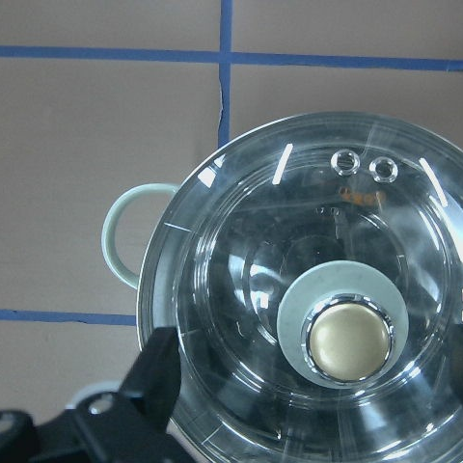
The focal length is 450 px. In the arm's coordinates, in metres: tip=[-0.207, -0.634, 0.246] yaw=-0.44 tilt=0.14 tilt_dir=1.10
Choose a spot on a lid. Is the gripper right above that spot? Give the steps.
Lid: pixel (295, 322)
Spot straight below the gripper: (306, 298)
Error right in the image ≈ -0.006 m
Error up in the image ≈ -0.014 m
Image right, in the arm's axes = (cos(yaw), sin(yaw)) = (cos(-0.44), sin(-0.44)) = (0.905, -0.426)
Image up, in the arm's axes = (-sin(yaw), cos(yaw)) = (0.426, 0.905)
Move = error right · image right + error up · image up = -0.006 · (0.905, -0.426) + (-0.014) · (0.426, 0.905) = (-0.011, -0.010) m
Goal = tip + move = (-0.207, -0.634) + (-0.011, -0.010) = (-0.218, -0.644) m
Length of the move = √((-0.011)² + (-0.010)²) = 0.015 m
Lined up (within 0.02 m)? 0.015 < 0.02, so yes
